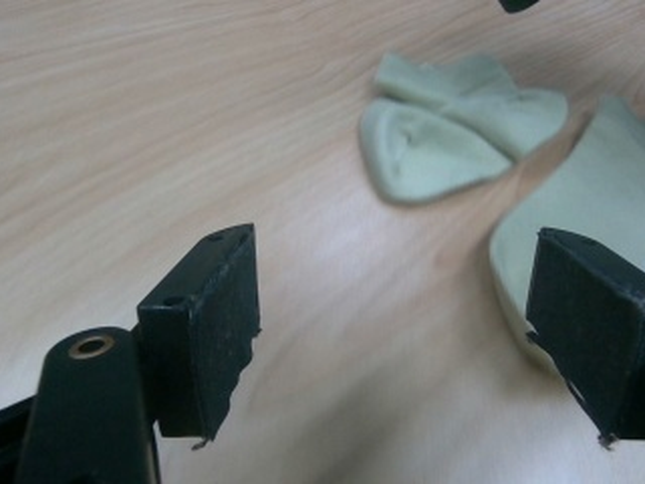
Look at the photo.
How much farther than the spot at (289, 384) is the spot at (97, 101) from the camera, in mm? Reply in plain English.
The gap is 76 mm.
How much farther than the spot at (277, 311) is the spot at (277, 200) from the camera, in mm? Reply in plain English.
The gap is 30 mm.
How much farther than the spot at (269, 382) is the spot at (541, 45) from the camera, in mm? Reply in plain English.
The gap is 139 mm.
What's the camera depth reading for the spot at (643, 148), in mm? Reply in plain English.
It's 210 mm away.
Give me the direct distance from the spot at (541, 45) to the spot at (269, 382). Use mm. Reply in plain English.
Somewhere around 277 mm.
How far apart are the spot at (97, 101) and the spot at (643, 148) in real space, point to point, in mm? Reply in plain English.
Just about 273 mm.
